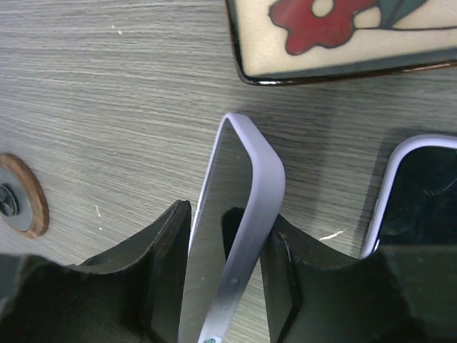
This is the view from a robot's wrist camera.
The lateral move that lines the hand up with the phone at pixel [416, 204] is 0.083 m to the right.
